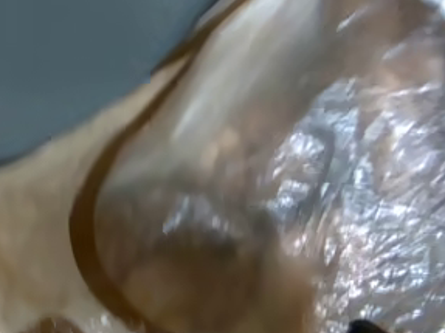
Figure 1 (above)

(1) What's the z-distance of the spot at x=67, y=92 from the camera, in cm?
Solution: 14.0
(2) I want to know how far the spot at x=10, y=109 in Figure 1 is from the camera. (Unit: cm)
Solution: 13.5
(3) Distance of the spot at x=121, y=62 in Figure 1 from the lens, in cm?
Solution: 14.5
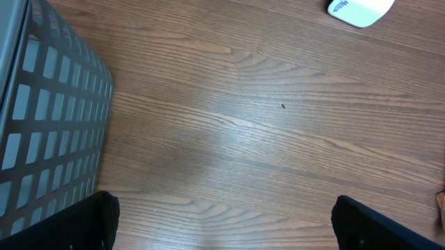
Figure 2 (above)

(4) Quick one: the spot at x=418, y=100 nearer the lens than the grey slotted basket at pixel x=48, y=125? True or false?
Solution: False
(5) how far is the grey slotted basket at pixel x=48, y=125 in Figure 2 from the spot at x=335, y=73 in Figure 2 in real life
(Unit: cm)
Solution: 44.6
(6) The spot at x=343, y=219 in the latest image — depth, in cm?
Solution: 8.8
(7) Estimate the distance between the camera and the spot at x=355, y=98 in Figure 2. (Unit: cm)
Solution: 43.2
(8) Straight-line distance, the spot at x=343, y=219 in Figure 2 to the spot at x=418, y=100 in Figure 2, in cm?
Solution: 50.1
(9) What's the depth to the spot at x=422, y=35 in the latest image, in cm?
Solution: 44.7
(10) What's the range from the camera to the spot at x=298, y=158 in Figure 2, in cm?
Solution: 42.0
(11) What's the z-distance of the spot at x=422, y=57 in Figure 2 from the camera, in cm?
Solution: 44.6
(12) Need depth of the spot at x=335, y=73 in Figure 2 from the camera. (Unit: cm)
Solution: 42.8
